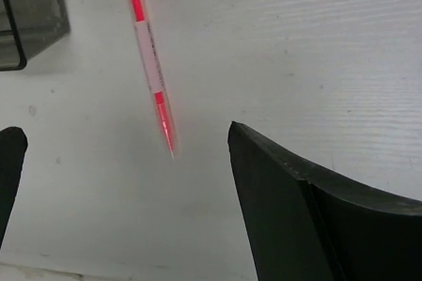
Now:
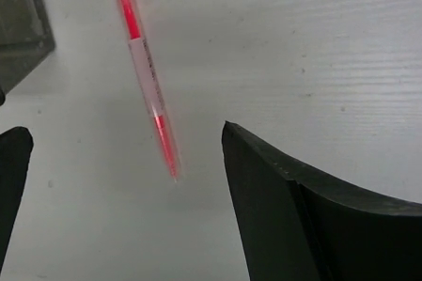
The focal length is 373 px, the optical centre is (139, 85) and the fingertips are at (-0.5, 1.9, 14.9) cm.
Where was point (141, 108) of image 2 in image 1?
[144, 85]
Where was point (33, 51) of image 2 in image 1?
[51, 31]
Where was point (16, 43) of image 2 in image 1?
[35, 27]
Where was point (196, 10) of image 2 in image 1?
out of view
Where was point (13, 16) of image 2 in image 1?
out of view
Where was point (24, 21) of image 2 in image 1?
[46, 2]
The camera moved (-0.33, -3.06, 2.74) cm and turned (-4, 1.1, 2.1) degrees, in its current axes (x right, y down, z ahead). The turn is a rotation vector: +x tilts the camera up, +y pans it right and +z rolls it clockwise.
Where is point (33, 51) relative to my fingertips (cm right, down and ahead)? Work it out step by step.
In image 1: (51, 31)
Lens distortion: small
Without the rotation = (51, 31) rotated by (4, -1.1, -2.1) degrees = (40, 7)
Shift in y = 7 − 51 = -44 px
Pixels from centre = 7 − 85 = -78 px
Depth = (focal length × move down − pixels from centre × move ahead) ÷ shift = (373 × (-3.06) − (-78) × 2.74) ÷ (-44) = (-1141.38 − (-213.72)) ÷ (-44) = -927.66 ÷ (-44) = 21.1 cm
Right of the camera = (x − centre x) × depth ÷ focal length = (33 − 139) × 21.1 ÷ 373 = -6.0 cm
Down from the camera = (y − centre y) × depth ÷ focal length = (51 − 85) × 21.1 ÷ 373 = -1.9 cm
Offset = (right, down, depth) − fingertips = (-6.0, -1.9, 21.1) − (-0.5, 1.9, 14.9) = (-5.5, -3.8, 6.2) cm
Is that point where the fingertips would close? no
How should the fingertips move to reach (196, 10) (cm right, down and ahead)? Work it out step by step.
In image 1: out of view, so can't triangulate
Depth by eye ≈ 19.7 cm
Right of the camera = (x − centre x) × depth ÷ focal length = (196 − 139) × 19.7 ÷ 373 = 3.0 cm
Down from the camera = (y − centre y) × depth ÷ focal length = (10 − 85) × 19.7 ÷ 373 = -4.0 cm
Offset = (right, down, depth) − fingertips = (3.0, -4.0, 19.7) − (-0.5, 1.9, 14.9) = (3.5, -5.9, 4.8) cm
Is that point where the fingertips would close? no
